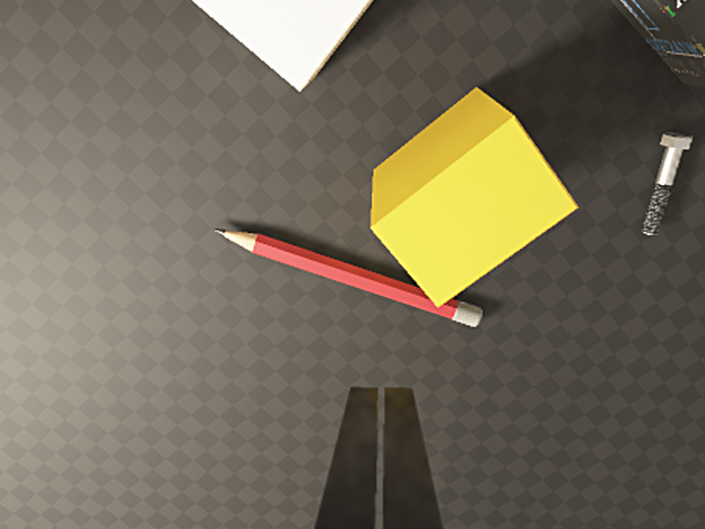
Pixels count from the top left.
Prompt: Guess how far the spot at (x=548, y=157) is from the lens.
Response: 310 millimeters

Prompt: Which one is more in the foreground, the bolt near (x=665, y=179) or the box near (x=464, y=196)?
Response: The box

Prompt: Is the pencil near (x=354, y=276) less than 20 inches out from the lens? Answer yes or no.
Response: Yes

